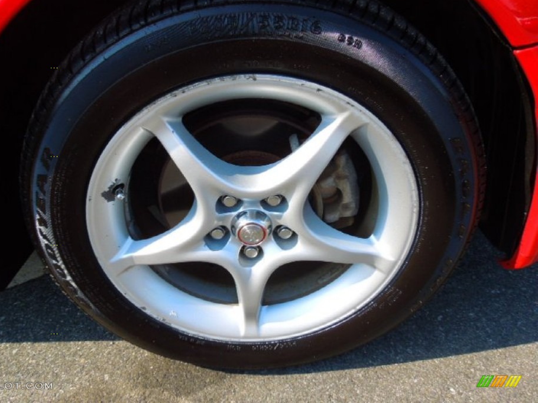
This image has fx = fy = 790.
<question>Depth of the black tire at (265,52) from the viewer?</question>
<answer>Around 97.9 centimetres.</answer>
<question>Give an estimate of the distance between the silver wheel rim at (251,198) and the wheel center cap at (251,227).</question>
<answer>Around 4.2 centimetres.</answer>
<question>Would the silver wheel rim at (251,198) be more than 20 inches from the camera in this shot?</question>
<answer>Yes.</answer>
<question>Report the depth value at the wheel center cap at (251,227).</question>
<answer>107.9 centimetres, roughly.</answer>
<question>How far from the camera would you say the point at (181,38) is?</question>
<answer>Roughly 96.8 centimetres.</answer>
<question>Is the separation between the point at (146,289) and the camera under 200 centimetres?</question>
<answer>Yes.</answer>
